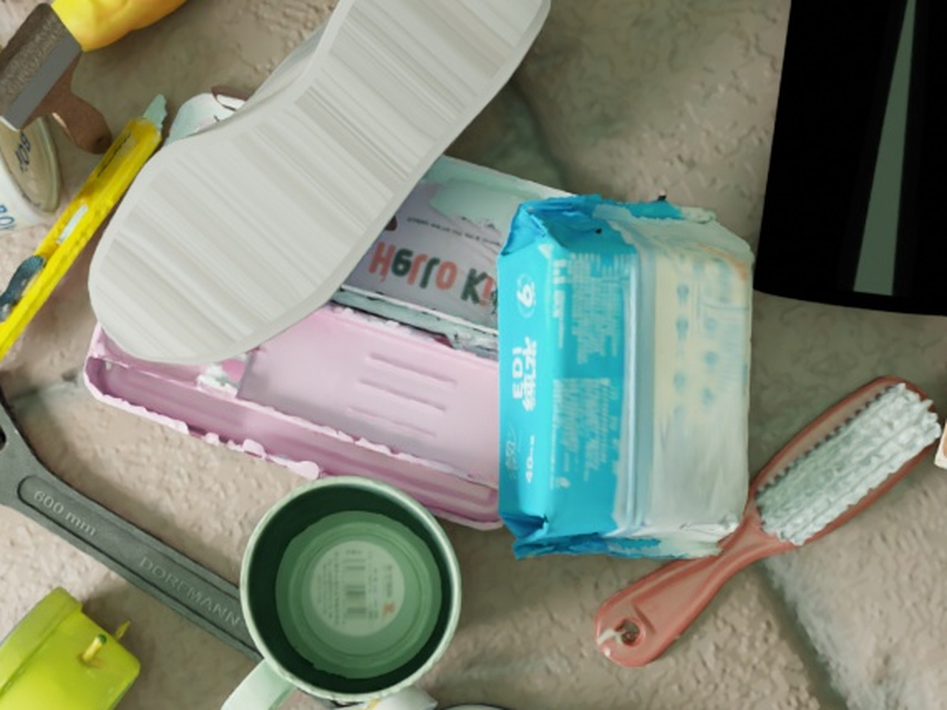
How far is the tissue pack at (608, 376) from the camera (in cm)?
60.5
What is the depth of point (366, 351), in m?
0.646
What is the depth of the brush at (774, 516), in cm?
62.7
